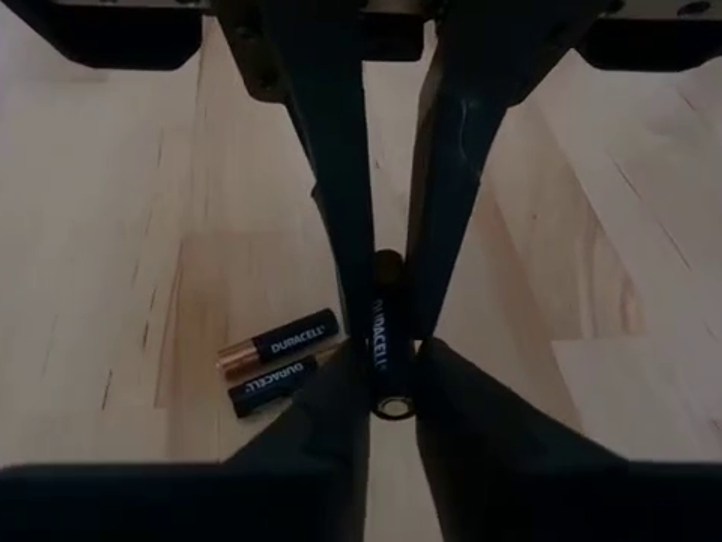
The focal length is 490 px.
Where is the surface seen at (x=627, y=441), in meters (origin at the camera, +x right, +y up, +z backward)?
(0.090, -0.058, -0.167)

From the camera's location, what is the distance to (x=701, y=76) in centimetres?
30.6

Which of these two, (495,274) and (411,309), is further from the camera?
(495,274)

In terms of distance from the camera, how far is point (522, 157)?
24.5 centimetres

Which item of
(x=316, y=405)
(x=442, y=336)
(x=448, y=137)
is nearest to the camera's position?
(x=316, y=405)

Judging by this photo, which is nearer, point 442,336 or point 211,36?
point 442,336

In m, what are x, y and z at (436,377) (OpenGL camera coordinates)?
(0.013, -0.018, -0.084)

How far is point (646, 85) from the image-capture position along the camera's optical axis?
11.56 inches

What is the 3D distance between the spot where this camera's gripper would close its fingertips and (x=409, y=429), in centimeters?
6.1

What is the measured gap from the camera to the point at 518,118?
0.864 ft

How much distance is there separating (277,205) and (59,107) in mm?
125

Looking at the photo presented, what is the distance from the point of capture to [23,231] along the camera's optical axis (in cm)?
19.0

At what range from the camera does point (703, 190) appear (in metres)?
0.245

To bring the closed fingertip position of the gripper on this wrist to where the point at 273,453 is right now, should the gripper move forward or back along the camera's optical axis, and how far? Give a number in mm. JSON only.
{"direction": "back", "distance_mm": 52}

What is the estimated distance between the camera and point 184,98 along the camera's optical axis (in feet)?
0.808

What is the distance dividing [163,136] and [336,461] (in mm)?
214

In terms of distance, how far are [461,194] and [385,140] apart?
149mm

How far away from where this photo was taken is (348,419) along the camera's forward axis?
67 mm

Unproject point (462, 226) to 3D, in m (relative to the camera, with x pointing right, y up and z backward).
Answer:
(0.021, 0.009, -0.103)

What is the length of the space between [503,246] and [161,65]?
5.79 inches

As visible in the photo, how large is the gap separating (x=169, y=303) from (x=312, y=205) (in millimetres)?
73

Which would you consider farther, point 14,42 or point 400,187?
point 14,42

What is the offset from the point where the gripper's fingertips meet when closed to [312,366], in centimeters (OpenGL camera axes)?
(-2.2, -1.2, -5.1)

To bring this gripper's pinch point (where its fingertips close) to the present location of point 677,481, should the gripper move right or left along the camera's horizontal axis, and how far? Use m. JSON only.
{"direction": "right", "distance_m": 0.016}

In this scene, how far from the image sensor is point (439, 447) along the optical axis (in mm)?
82

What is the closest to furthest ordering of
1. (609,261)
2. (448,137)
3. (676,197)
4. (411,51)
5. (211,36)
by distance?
(448,137)
(411,51)
(609,261)
(676,197)
(211,36)
